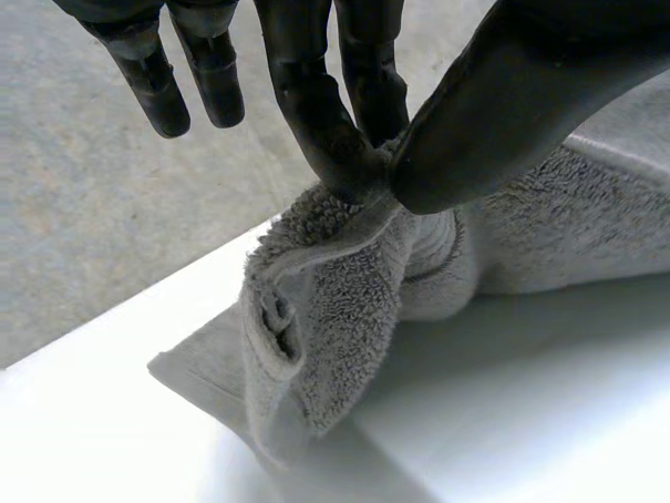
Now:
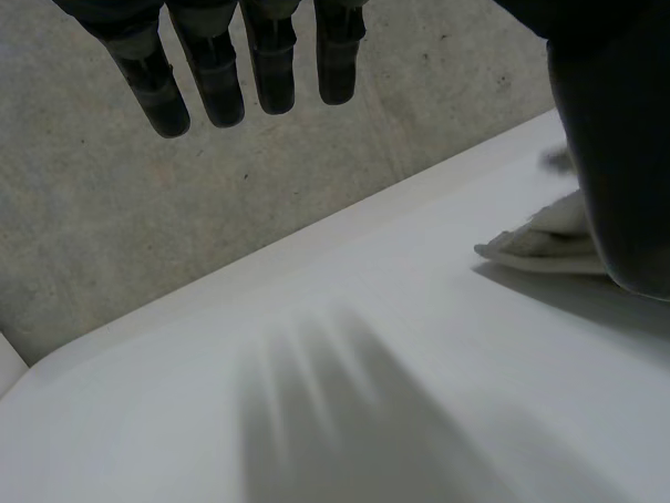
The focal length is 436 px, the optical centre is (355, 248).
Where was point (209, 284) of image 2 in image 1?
[104, 324]
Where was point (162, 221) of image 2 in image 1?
[46, 267]
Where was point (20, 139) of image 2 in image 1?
out of view
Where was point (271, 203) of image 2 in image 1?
[161, 240]
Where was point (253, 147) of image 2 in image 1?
[139, 189]
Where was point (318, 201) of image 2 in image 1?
[207, 234]
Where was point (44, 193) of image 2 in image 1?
out of view
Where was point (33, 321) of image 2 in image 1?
out of view
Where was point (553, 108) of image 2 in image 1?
hidden
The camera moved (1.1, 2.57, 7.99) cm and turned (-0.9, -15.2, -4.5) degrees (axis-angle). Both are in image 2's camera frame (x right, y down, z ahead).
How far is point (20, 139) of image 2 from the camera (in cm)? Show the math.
Match in image 1: out of view, so can't triangulate
Estimated depth: about 50.9 cm
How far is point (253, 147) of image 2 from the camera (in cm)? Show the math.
Match in image 1: (139, 189)
Lens distortion: small
Corrected for the turn = (139, 189) rotated by (0.9, 15.2, 4.5) degrees = (274, 176)
Shift in y = 176 - 147 = 29 px
Pixels from centre = 176 - 248 = -72 px
Depth = (focal length * move down - pixels from centre * move ahead) / shift = (436 * 2.57 - (-72) * 7.99) / 29 = (1120.52 - (-575.28)) / 29 = 1695.8 / 29 = 58.5 cm
